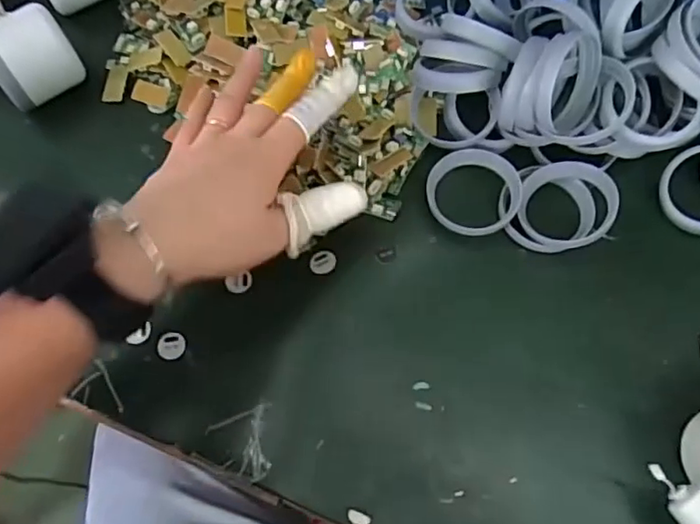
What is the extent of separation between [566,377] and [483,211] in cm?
11.5

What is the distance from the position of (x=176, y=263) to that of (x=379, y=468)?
160 mm

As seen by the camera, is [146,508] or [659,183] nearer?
[659,183]

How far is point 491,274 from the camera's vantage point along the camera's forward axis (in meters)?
0.376

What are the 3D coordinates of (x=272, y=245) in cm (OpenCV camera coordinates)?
(-4.2, -0.9, 31.6)

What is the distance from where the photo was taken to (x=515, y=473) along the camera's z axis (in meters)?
0.329

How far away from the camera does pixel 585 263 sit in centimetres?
37.9

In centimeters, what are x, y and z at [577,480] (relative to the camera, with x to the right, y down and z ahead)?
(12.5, 12.0, 32.9)

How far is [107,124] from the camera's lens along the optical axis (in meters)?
0.434

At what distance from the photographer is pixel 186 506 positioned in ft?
1.535

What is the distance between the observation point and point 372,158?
1.284 feet

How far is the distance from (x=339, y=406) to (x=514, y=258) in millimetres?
146

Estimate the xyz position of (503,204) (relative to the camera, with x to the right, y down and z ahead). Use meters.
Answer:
(0.101, -0.038, 0.390)

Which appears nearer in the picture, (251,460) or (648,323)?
(251,460)

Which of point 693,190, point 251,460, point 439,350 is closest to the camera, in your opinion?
point 251,460

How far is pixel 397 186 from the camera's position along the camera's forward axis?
0.390m

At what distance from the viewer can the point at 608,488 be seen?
0.326 meters

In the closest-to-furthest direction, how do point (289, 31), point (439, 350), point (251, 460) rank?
point (251, 460) < point (439, 350) < point (289, 31)

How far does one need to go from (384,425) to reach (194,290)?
0.145 m

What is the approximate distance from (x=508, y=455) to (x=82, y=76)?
39.6 centimetres

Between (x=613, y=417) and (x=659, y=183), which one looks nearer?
(x=613, y=417)

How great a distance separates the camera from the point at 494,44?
384 mm

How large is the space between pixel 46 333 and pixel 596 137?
0.331 metres
